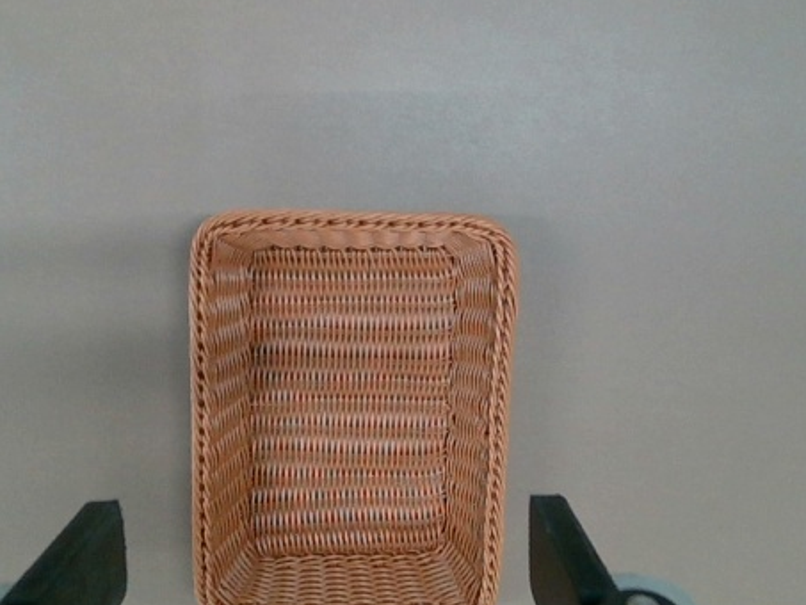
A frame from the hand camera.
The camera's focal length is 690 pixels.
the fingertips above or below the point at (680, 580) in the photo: Above.
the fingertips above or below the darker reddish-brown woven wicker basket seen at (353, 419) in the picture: Below.
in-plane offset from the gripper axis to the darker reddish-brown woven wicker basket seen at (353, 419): Left by 2 millimetres, down by 124 millimetres.
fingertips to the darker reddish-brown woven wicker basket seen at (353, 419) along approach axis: 410 millimetres.
